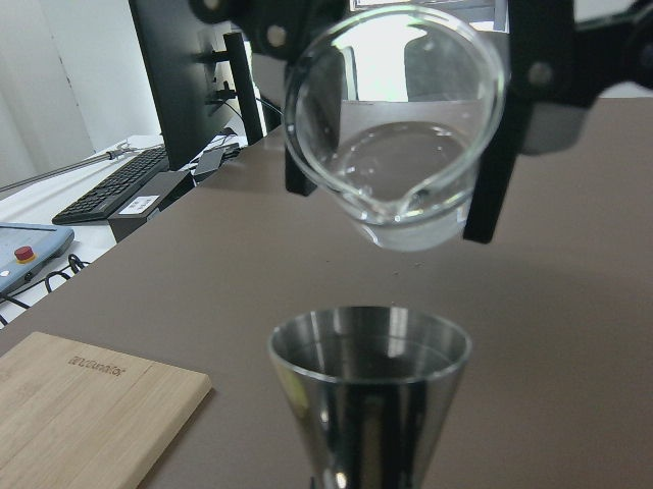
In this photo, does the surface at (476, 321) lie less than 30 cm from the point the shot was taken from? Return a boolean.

false

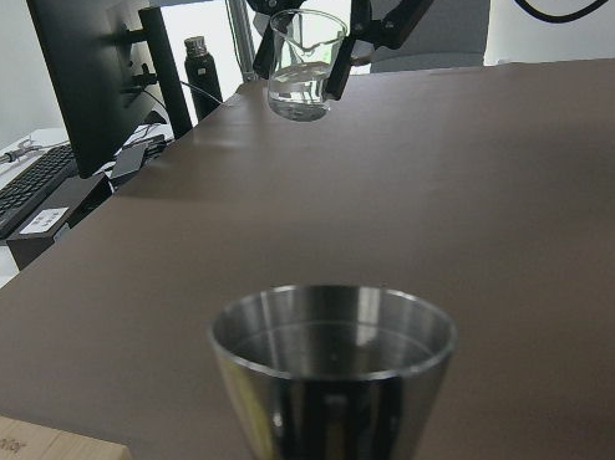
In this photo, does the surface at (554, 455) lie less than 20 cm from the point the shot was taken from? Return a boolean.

false

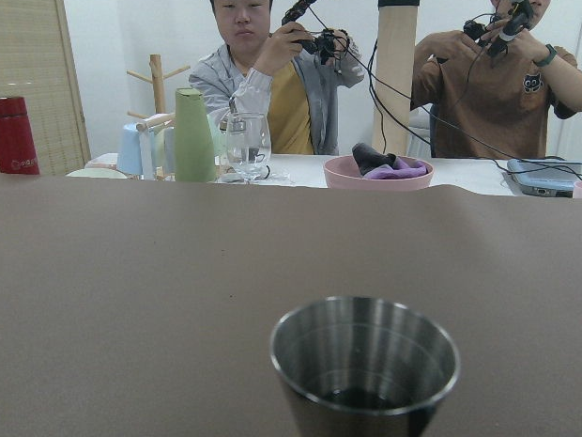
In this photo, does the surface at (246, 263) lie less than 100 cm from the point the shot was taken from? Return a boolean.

true

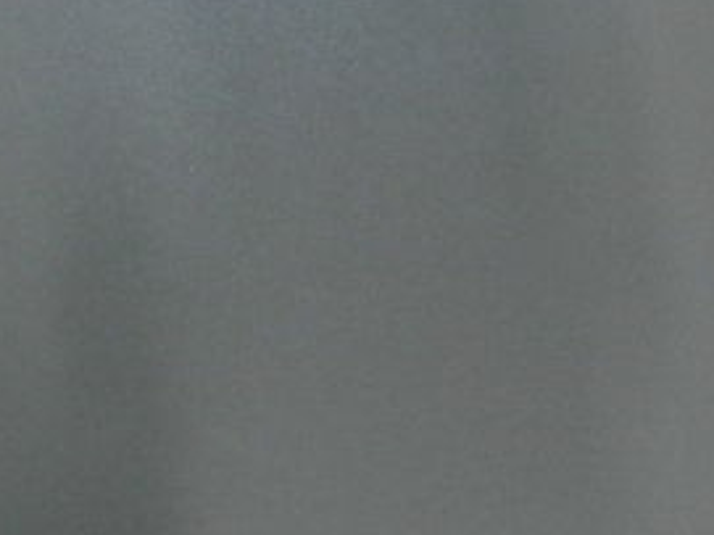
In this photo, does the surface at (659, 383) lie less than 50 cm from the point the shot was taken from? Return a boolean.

true

